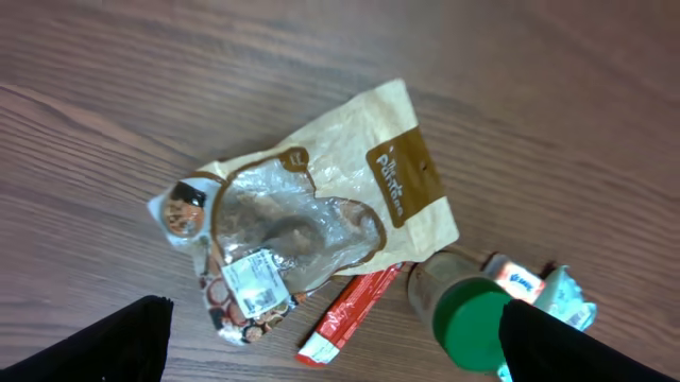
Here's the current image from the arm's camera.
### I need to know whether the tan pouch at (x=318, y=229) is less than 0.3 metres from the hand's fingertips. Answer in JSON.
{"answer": true}

